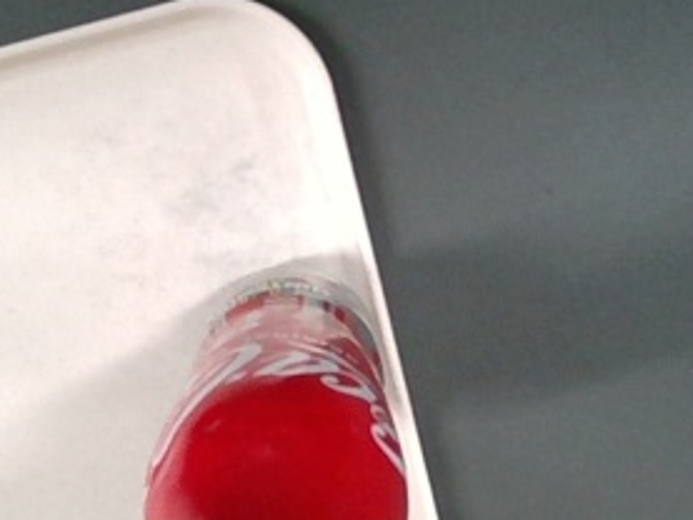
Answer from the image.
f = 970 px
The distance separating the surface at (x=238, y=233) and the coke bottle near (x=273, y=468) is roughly 13.3 cm.
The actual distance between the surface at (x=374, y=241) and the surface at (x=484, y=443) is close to 7.6 cm.
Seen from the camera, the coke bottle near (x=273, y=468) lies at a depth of 16.7 cm.
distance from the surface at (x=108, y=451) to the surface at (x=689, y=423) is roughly 18.6 cm
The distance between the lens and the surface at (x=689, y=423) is 31.4 cm.
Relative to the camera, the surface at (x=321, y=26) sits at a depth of 28.0 cm.
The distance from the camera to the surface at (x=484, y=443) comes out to 31.1 cm.
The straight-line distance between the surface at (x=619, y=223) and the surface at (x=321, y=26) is 10.8 cm.
